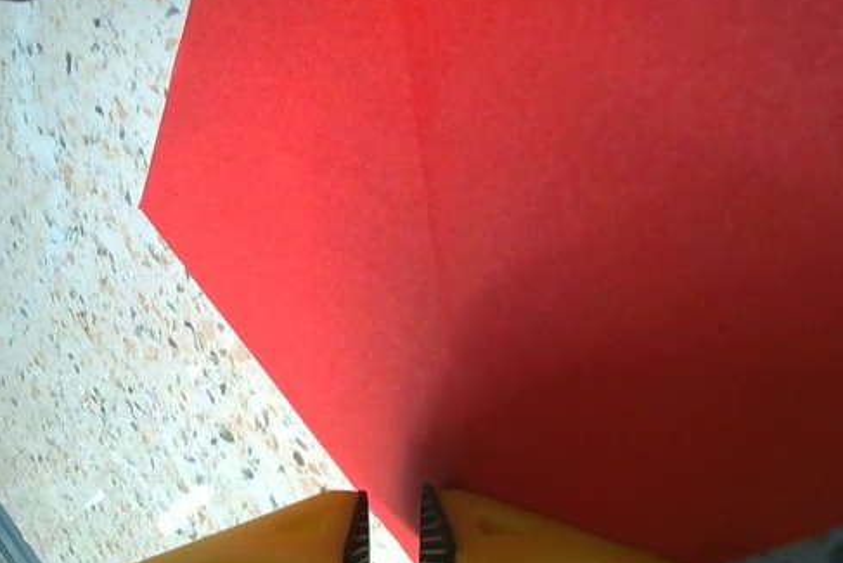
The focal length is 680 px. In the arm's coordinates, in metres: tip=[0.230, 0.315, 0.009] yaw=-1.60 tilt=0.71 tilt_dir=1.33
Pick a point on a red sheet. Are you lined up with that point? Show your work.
Red sheet: pixel (546, 168)
Going straight down, the gripper lands at: (417, 509)
Gap right in the picture ≈ 0.017 m
Gap up in the picture ≈ 0.050 m
Picture right, in the arm's axes = (cos(yaw), sin(yaw)) = (cos(-1.60), sin(-1.60)) = (-0.029, -1.000)
Picture up, in the arm's axes = (-sin(yaw), cos(yaw)) = (1.000, -0.029)
Move = gap right * picture right + gap up * picture up = 0.017 * (-0.029, -1.000) + 0.050 * (1.000, -0.029) = (0.050, -0.018) m
Goal = tip + move = (0.230, 0.315) + (0.050, -0.018) = (0.280, 0.297) m
Distance to move = sqrt(0.050^2 + (-0.018)^2) = 0.053 m
Lined up (within 0.02 m)? 0.053 >= 0.02, so no
